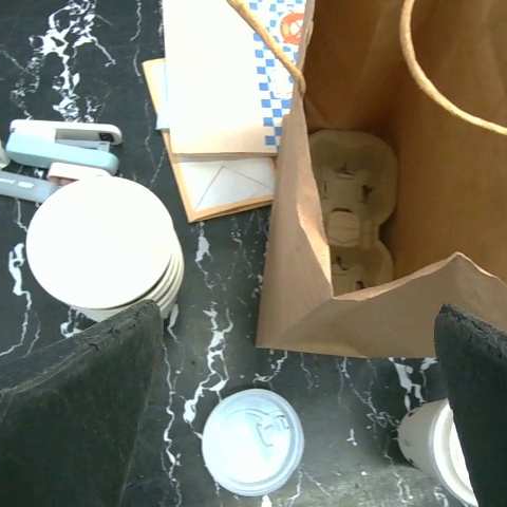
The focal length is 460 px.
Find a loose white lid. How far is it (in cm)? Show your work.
Pixel: (251, 442)
Edges: (203, 459), (301, 426)
Span in pixels = √((301 - 203)² + (459 - 426)²) = 103 px
Physical span ≈ 9.3 cm
Distance = focal length · physical span / span in pixels = 460 · 9.3 / 103 = 41.5 cm
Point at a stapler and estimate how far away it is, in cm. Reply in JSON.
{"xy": [59, 143], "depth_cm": 46.1}
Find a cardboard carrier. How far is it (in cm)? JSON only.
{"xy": [352, 211], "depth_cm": 50.1}
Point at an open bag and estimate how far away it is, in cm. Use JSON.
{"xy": [436, 211], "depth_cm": 35.4}
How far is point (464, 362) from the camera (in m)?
0.121
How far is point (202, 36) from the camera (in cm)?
53.5
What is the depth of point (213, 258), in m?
0.480
